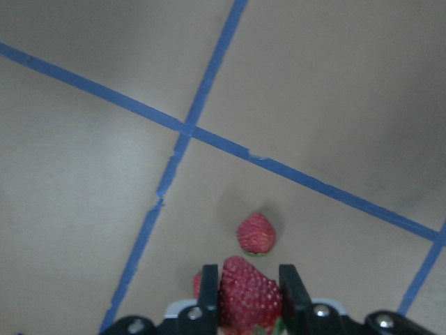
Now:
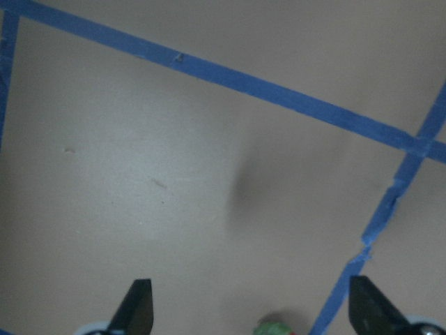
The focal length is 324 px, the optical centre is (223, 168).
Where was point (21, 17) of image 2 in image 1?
out of view
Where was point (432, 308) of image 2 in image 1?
[206, 247]
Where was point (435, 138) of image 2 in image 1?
[196, 125]
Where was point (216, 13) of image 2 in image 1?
[55, 32]
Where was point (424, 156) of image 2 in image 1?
[190, 136]
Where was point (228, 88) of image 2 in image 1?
[62, 82]
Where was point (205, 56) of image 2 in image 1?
[47, 59]
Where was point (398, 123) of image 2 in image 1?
[173, 113]
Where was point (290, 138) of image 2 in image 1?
[105, 119]
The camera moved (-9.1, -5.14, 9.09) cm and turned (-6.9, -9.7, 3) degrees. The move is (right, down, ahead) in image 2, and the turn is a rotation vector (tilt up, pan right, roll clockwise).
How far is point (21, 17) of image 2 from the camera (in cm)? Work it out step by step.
Match in image 1: out of view, so can't triangulate
Depth: about 18.1 cm
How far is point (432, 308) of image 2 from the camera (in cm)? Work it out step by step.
Match in image 1: (206, 247)
Lens distortion: small
With the camera's turn undone = (206, 247) rotated by (6.9, 9.7, -3) degrees = (264, 206)
Disparity in x = 264 - 432 = -168 px
Pixels from centre = 264 - 223 = 41 px
Depth = (focal length * move right - pixels from centre * move ahead) / disparity = (324 * (-9.1) - 41 * 9.09) / (-168) = (-2948.4 - 372.69) / (-168) = -3321.09 / (-168) = 19.8 cm
